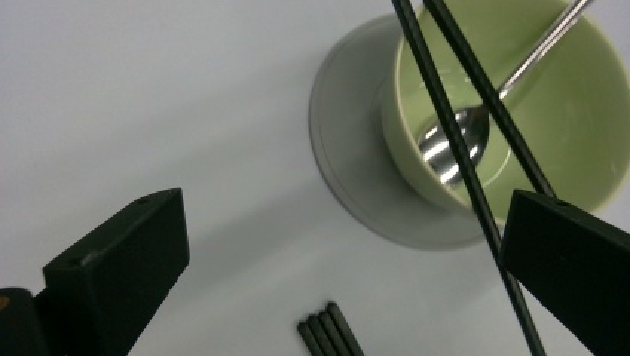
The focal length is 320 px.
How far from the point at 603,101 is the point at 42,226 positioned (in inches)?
11.69

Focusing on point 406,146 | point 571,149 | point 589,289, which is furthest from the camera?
point 571,149

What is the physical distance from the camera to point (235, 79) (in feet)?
0.646

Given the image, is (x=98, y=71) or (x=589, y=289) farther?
(x=98, y=71)

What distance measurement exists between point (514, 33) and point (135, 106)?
0.216 m

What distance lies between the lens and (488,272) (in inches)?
7.86

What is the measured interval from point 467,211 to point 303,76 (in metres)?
0.126

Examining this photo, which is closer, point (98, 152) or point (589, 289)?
point (589, 289)

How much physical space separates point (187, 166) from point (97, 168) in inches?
1.89

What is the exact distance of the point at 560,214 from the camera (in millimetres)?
71

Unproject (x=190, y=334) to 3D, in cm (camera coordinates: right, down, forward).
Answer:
(-6.6, 8.3, 16.9)

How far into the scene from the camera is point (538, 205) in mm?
77

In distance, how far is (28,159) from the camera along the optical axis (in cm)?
17.2

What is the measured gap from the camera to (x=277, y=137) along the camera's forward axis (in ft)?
0.637

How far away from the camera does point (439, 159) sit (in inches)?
6.73

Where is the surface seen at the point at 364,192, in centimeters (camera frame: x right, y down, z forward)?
(2.9, 0.8, 19.2)

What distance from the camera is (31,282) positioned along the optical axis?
16.3 cm

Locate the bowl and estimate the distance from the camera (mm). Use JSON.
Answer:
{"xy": [580, 111], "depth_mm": 173}
